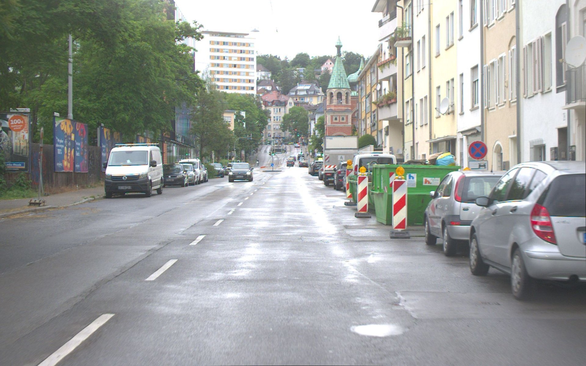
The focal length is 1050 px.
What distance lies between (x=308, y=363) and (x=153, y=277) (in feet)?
18.5

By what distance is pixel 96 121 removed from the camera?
56002mm

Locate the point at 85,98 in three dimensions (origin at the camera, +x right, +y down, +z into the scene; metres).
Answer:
(-12.14, -4.76, 61.75)

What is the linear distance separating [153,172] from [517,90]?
1742cm

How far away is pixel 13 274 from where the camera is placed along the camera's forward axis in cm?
1434

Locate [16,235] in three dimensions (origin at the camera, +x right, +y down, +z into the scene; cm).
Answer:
(-549, 111, 2090)

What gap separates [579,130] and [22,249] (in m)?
16.2

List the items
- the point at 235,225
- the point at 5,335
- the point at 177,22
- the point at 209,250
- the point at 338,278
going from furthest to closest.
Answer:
1. the point at 177,22
2. the point at 235,225
3. the point at 209,250
4. the point at 338,278
5. the point at 5,335

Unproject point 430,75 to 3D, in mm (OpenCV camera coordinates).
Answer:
(7675, -5675, 57698)

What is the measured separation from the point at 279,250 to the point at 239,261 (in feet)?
6.86

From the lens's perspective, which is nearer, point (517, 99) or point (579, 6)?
point (579, 6)

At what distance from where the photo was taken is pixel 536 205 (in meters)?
11.8

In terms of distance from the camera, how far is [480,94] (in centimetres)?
4385

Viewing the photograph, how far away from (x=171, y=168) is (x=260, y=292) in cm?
3894

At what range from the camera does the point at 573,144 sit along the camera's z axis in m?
29.3

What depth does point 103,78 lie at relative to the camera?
6426 cm

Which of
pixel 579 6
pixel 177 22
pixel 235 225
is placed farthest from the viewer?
pixel 177 22

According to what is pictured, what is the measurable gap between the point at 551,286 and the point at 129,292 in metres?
4.82

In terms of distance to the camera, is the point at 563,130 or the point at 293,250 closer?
the point at 293,250

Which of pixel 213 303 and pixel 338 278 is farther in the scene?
pixel 338 278

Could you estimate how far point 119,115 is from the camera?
63.2 m

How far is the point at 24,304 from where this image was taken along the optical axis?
11.2 meters

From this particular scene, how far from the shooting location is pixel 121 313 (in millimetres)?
10638
